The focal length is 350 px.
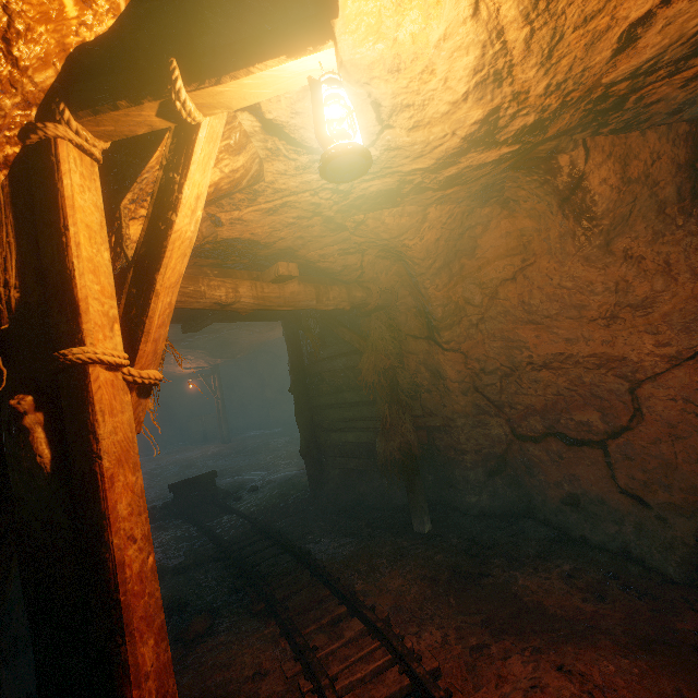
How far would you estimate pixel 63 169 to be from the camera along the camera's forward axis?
1.56 metres

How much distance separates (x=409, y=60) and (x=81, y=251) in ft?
6.77

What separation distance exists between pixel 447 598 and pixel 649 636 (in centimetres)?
185

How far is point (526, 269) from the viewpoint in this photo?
461 cm

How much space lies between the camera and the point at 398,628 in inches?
140

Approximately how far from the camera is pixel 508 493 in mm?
5602

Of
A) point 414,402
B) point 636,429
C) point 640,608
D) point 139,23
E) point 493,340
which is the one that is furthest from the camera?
point 414,402

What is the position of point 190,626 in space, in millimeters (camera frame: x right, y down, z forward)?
(-1786, 3124, 3928)

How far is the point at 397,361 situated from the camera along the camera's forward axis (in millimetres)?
5852

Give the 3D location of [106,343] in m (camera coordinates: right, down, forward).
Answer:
(-1.10, -0.03, 1.59)

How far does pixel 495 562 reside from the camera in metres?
4.61

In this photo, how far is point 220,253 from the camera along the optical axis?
4.22 meters

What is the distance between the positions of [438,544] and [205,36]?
5.94 m

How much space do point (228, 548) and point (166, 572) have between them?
38.9 inches

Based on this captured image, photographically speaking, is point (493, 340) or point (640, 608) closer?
point (640, 608)

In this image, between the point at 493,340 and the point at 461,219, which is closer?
the point at 461,219

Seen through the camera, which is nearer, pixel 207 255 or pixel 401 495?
pixel 207 255

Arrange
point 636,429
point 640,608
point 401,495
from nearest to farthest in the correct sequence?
point 640,608, point 636,429, point 401,495

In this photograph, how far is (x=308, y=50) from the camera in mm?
1508

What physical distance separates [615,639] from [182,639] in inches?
168

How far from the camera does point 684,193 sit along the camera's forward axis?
359cm

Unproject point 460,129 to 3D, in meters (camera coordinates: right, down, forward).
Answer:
(0.87, -1.72, 2.72)

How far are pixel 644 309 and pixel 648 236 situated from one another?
2.57 ft
